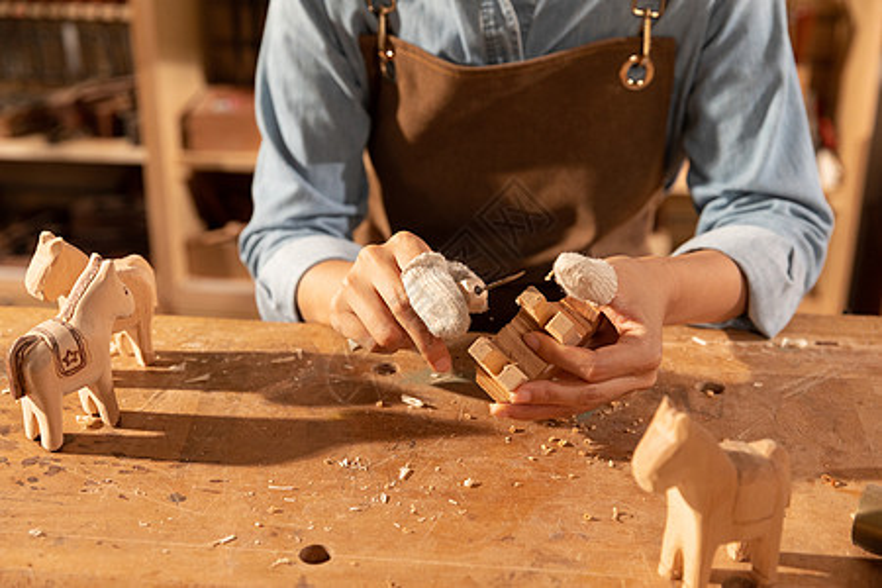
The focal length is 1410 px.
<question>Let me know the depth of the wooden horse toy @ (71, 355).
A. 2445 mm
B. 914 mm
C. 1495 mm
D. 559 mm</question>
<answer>B. 914 mm</answer>
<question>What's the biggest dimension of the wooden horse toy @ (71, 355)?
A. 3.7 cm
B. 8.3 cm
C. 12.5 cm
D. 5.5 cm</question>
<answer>C. 12.5 cm</answer>
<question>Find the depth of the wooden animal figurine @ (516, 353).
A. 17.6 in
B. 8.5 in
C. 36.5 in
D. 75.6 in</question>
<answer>C. 36.5 in</answer>
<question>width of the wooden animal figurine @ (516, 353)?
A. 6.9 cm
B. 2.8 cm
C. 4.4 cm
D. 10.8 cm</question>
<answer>C. 4.4 cm</answer>
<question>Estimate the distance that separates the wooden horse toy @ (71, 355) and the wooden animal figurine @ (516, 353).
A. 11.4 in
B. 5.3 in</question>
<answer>A. 11.4 in</answer>
